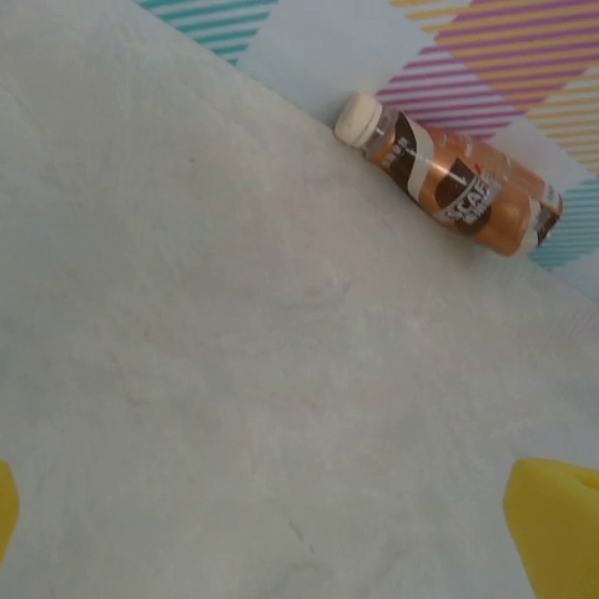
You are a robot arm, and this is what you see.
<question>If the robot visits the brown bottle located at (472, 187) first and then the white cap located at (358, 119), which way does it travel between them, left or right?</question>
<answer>left</answer>
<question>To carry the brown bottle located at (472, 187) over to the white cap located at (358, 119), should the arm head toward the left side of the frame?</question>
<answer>yes</answer>
